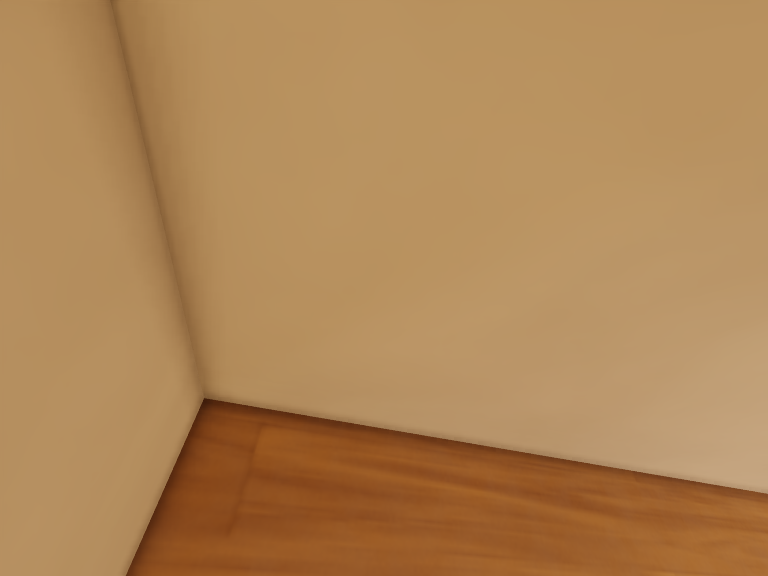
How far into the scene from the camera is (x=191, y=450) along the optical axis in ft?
1.430

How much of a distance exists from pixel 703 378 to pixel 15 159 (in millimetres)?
569

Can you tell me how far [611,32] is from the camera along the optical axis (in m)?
0.134

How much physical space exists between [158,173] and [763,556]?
1196 mm

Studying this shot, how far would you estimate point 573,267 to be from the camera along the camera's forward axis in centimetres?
23.7

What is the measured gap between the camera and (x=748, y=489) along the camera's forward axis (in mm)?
734

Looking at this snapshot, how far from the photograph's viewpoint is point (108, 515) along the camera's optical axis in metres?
0.266

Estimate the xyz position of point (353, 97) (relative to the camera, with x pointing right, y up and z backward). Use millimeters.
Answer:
(-15, 96, -158)

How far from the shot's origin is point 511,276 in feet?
0.812

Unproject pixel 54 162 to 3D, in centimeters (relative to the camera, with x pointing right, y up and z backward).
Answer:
(-13.6, 5.2, -12.9)

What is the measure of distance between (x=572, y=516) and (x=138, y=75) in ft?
2.622

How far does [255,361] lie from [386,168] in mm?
298

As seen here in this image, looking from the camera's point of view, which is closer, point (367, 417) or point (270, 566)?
point (270, 566)

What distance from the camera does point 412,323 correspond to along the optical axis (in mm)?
303

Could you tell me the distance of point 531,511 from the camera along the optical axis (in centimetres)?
54.0

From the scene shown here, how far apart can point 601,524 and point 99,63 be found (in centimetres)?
85.8

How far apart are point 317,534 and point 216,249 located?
410 mm

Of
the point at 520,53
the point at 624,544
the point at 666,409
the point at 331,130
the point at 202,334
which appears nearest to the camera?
the point at 520,53

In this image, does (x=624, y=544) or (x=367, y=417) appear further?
(x=624, y=544)

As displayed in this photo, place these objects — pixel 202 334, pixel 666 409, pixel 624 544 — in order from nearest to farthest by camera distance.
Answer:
pixel 202 334 < pixel 666 409 < pixel 624 544

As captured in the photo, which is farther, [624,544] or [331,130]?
[624,544]

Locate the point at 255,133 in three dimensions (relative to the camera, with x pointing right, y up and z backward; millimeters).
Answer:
(-72, 86, -174)

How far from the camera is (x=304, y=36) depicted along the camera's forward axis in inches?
5.53
